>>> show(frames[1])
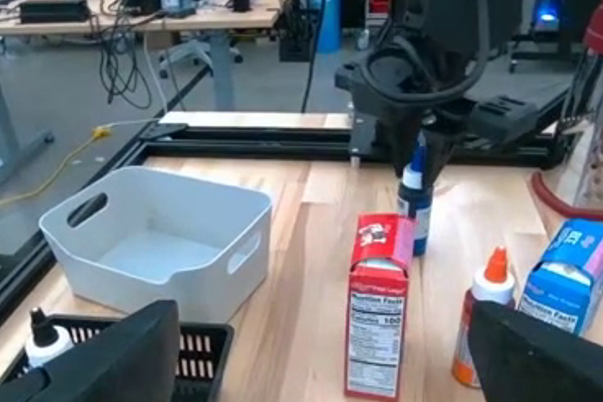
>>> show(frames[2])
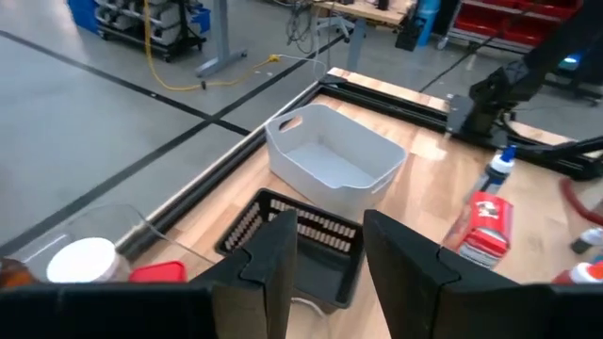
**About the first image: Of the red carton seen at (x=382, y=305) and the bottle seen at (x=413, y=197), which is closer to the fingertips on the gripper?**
The red carton.

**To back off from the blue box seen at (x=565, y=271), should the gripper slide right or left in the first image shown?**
Left.

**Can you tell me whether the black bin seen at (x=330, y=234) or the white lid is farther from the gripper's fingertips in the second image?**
The black bin.

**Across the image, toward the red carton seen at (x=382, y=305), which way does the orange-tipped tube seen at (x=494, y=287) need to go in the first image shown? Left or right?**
Left.

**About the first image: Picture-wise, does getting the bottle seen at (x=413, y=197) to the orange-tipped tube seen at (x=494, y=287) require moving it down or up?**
Down.

